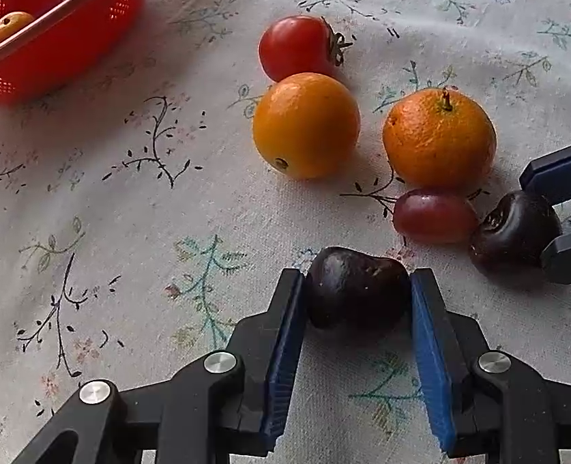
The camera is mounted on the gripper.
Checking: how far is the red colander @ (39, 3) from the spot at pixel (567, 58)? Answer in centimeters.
41.7 centimeters.

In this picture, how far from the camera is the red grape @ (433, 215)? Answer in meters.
0.142 meters.

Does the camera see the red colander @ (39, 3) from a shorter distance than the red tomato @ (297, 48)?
No.

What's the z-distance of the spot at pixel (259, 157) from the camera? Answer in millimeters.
187 millimeters.

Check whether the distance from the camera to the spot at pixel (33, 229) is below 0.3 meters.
Yes.

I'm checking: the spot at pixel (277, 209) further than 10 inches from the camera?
No.

